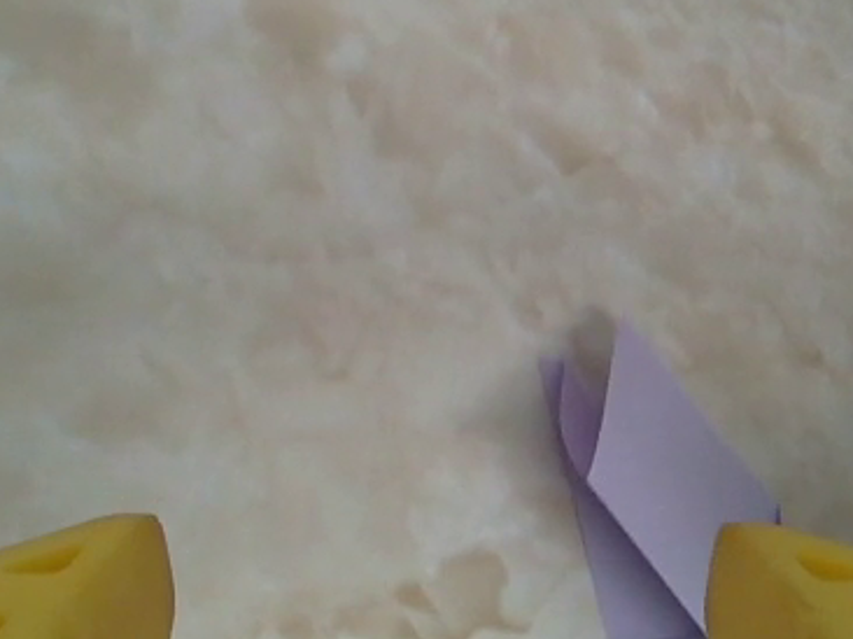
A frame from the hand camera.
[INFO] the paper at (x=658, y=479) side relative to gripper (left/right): Right
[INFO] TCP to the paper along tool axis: 17.5 cm
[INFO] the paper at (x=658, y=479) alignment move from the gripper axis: Right: 7.5 cm / down: 14.1 cm
